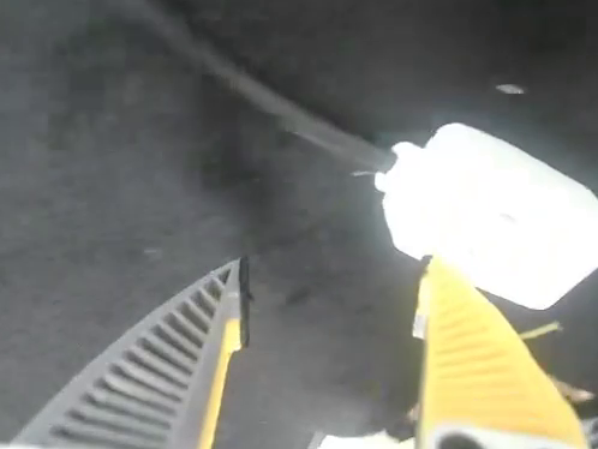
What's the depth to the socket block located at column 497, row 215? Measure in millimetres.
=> 141 mm
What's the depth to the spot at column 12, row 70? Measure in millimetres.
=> 104 mm
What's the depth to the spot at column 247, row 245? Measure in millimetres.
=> 138 mm
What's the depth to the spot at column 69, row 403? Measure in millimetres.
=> 85 mm
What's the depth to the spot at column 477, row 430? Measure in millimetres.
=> 78 mm
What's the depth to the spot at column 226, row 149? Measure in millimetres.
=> 120 mm
